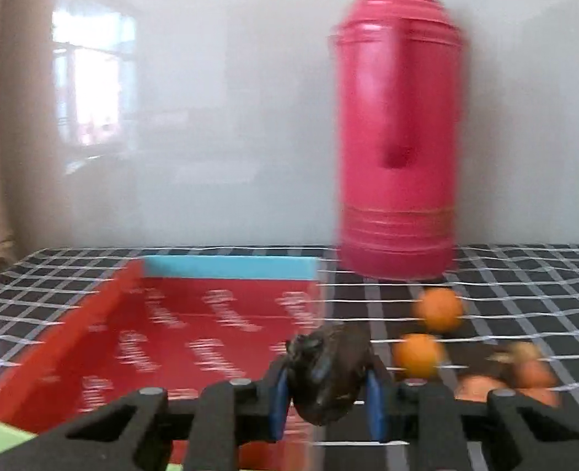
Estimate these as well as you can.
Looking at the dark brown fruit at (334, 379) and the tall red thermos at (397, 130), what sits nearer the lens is the dark brown fruit.
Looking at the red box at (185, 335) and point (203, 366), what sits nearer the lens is point (203, 366).
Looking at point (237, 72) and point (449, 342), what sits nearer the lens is point (449, 342).
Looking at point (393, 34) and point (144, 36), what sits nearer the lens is point (393, 34).
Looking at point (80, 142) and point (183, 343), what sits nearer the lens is point (183, 343).
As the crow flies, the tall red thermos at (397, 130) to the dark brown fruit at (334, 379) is 0.317 m.
